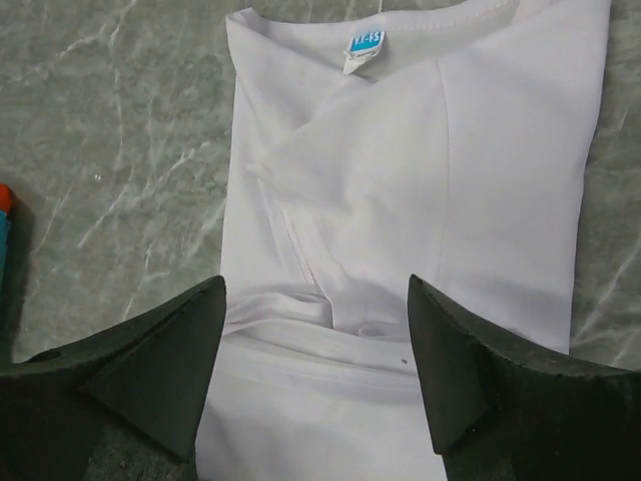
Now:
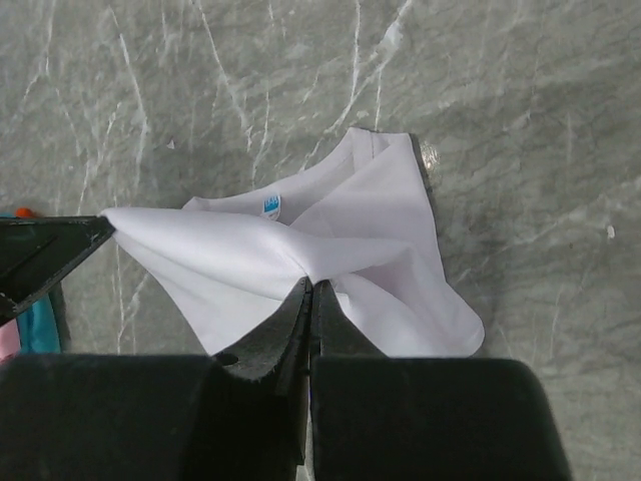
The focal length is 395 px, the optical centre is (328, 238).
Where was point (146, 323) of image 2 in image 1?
hidden
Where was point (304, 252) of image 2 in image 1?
moved
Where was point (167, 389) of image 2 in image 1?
on the gripper
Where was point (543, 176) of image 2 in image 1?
out of view
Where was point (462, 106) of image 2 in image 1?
out of view
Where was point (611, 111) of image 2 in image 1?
out of view
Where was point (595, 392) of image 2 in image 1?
out of view
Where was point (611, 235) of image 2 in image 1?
out of view
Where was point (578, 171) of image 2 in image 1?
out of view
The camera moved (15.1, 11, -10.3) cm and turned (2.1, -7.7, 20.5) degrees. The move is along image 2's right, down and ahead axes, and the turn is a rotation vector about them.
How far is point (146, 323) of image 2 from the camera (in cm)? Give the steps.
Same point in image 1: hidden, so can't triangulate
Depth by eye ≈ 44.6 cm
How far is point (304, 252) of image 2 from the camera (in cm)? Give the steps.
Same point in image 1: it moved, so can't triangulate
Depth by eye ≈ 15.0 cm
